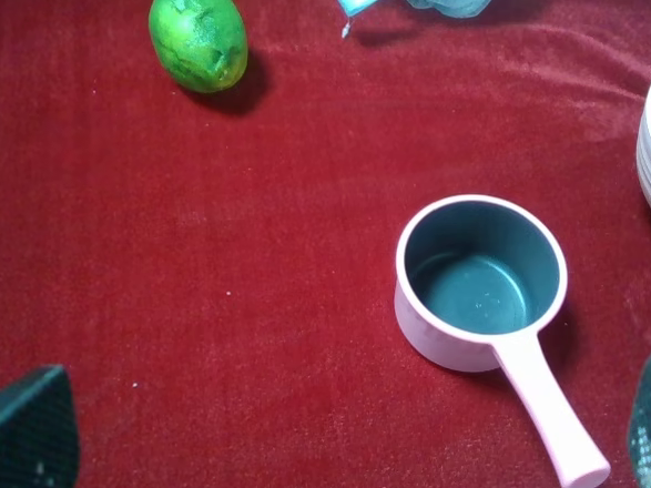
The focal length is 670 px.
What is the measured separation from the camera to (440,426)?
35.9 centimetres

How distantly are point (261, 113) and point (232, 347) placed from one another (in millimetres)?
175

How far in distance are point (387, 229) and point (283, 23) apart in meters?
0.199

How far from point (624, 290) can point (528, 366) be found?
12.2 centimetres

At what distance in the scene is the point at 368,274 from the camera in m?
0.406

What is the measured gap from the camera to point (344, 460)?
34.9cm

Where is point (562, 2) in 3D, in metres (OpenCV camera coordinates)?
(0.187, -0.190, 0.531)

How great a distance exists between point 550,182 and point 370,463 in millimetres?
219

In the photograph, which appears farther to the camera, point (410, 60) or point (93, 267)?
point (410, 60)

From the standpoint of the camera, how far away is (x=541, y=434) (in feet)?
0.987

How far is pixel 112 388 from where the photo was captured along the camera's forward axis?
14.56 inches

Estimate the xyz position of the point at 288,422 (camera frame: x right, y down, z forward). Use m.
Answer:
(-0.019, 0.095, 0.360)

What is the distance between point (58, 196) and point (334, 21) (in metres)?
0.242

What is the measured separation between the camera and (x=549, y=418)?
30.0cm

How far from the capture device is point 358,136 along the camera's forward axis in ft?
1.515

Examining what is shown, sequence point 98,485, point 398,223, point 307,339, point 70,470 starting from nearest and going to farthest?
point 70,470, point 98,485, point 307,339, point 398,223

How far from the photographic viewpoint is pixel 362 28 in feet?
1.693

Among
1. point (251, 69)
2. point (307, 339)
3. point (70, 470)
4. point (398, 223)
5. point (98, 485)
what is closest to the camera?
point (70, 470)

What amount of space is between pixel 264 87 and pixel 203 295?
170 mm

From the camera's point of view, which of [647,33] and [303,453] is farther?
[647,33]

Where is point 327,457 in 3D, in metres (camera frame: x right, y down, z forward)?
(0.001, 0.111, 0.350)

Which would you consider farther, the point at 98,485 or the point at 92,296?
the point at 92,296

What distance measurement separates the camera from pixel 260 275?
40.6 cm
